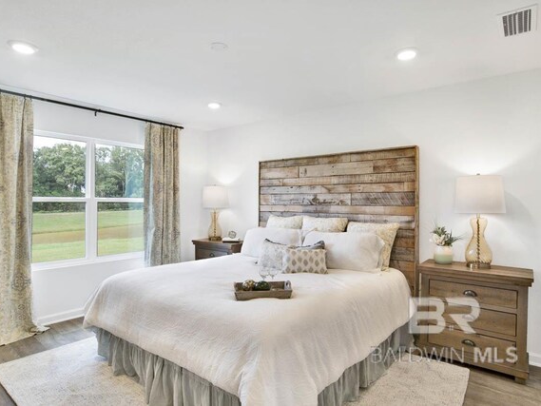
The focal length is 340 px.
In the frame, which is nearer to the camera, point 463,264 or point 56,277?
point 463,264

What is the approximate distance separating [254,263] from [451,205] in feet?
6.32

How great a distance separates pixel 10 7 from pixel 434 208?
3529 millimetres

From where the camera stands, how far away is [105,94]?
347 cm

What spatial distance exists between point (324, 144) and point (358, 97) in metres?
0.66

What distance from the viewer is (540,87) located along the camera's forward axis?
276 centimetres

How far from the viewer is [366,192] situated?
3565mm

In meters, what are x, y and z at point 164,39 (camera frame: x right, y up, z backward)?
(-0.72, 1.12, -2.30)

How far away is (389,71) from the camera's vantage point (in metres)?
2.84

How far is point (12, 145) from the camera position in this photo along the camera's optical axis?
3.23 m

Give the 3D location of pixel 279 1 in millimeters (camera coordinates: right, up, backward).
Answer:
(47, 1112, -1861)

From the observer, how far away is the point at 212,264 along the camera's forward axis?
10.3ft

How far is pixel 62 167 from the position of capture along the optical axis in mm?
3802

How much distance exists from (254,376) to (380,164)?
8.44 feet

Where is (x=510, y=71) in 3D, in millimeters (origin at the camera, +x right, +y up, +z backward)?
(2009, 1101, -2837)

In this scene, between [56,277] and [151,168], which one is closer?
[56,277]

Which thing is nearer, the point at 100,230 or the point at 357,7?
the point at 357,7

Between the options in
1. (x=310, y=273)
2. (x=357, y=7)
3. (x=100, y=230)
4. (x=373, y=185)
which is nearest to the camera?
(x=357, y=7)

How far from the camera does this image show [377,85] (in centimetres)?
316

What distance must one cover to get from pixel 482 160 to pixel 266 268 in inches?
84.5

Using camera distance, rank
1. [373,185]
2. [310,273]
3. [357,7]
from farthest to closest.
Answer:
1. [373,185]
2. [310,273]
3. [357,7]

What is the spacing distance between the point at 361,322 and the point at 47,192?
11.5 ft

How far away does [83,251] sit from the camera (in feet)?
13.1
